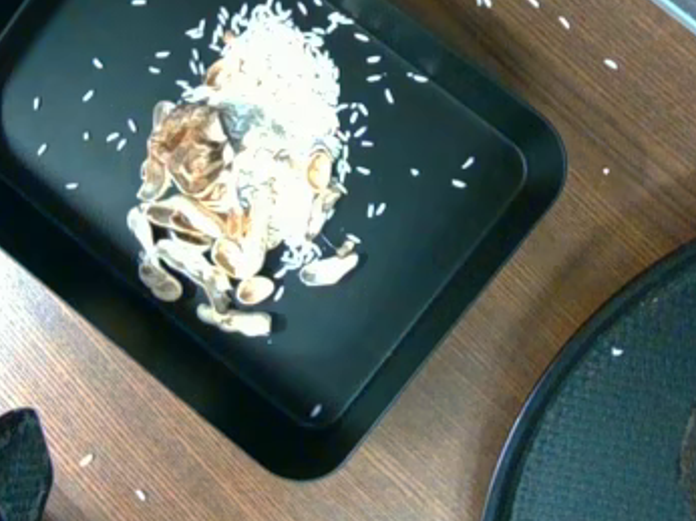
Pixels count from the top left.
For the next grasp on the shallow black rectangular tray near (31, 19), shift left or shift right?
That's left.
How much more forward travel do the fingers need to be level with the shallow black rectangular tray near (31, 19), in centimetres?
26.3 centimetres or so.
